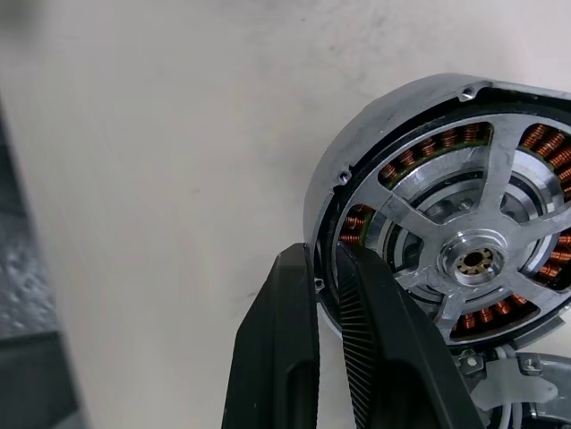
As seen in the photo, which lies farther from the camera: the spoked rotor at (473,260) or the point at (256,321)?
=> The farther one is the spoked rotor at (473,260).
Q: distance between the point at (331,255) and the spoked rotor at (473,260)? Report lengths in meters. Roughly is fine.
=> Around 0.04m.
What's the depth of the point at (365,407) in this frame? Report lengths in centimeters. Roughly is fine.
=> I'd estimate 6cm.
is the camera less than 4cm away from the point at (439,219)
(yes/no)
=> no
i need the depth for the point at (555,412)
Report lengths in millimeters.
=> About 115mm.
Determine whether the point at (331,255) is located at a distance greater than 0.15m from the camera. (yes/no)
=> no
